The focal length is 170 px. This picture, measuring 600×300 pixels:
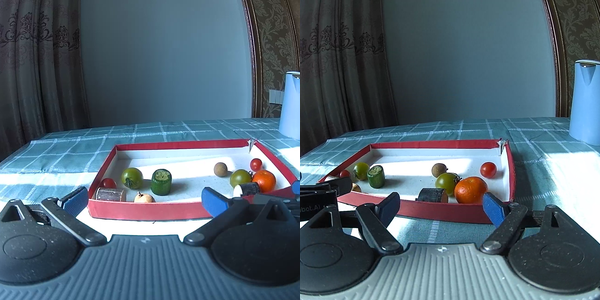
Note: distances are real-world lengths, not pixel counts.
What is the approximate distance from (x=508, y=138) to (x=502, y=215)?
375 mm

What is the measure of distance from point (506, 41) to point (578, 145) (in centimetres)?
85.2

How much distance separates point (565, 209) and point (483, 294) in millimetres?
204

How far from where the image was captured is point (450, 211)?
18.6 centimetres

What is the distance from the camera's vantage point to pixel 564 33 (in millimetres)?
645

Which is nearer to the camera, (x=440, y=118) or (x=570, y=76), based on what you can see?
(x=570, y=76)

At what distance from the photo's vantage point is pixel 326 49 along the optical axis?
674 mm

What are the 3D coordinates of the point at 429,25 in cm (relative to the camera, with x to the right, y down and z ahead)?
(-13.2, -91.2, 101.1)

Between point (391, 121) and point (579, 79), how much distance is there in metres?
1.34

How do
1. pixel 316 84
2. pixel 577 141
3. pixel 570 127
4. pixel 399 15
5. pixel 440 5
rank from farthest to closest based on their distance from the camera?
pixel 399 15 → pixel 440 5 → pixel 316 84 → pixel 570 127 → pixel 577 141

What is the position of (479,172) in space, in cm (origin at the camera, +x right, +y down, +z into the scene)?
(5.0, 3.6, 28.1)

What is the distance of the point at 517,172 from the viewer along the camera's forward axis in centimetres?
28.1

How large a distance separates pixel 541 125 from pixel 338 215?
0.60 meters

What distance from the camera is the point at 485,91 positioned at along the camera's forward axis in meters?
1.08

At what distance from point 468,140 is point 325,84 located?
3.001 ft

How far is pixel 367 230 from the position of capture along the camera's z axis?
62 mm

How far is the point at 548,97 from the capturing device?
0.92 metres

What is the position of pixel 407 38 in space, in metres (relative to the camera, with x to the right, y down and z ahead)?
(-0.315, -0.862, 1.105)

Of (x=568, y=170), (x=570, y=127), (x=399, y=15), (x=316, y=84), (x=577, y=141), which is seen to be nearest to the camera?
(x=568, y=170)

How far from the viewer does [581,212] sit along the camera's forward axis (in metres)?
0.16

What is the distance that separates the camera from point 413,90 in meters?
1.26

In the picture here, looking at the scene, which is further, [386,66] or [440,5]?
[386,66]

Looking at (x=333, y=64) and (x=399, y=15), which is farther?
(x=399, y=15)
